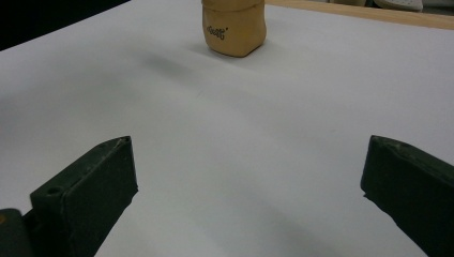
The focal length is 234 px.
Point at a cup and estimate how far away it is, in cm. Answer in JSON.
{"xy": [232, 27], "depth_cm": 27.2}
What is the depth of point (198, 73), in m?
0.289
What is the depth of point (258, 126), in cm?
20.8
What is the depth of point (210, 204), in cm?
16.2
